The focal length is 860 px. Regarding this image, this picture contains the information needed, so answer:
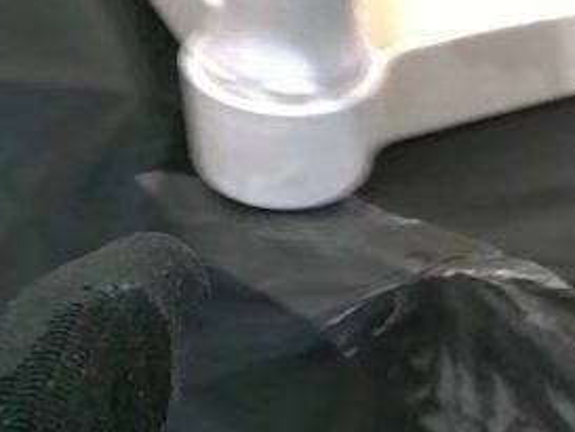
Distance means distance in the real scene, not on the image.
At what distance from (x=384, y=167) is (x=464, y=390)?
0.093 metres

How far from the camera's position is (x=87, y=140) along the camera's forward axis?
29.4cm

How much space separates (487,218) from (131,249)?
0.629 feet

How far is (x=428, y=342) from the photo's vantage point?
0.232m

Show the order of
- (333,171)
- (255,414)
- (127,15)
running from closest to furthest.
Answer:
1. (255,414)
2. (333,171)
3. (127,15)

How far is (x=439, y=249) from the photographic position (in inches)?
10.16

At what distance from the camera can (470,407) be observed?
0.710 feet

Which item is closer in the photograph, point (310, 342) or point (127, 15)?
point (310, 342)

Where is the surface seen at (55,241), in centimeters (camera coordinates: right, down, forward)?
(-6.4, 0.7, 25.5)

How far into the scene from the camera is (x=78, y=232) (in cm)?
25.9

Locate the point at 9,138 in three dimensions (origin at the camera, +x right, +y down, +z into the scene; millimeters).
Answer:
(-89, -26, 292)

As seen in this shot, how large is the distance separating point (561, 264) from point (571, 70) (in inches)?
4.08

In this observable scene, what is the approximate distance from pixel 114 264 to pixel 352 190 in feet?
0.626

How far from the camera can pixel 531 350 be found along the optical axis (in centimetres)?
23.0

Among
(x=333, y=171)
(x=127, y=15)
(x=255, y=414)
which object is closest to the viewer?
(x=255, y=414)

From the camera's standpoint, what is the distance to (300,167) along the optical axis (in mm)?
259

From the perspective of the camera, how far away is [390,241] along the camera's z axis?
26.0 centimetres

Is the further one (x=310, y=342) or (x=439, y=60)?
(x=439, y=60)

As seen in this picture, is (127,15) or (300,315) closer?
(300,315)

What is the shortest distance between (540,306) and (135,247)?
6.73 inches

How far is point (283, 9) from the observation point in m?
0.233

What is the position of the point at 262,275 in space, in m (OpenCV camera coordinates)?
(-0.006, 0.017, 0.249)
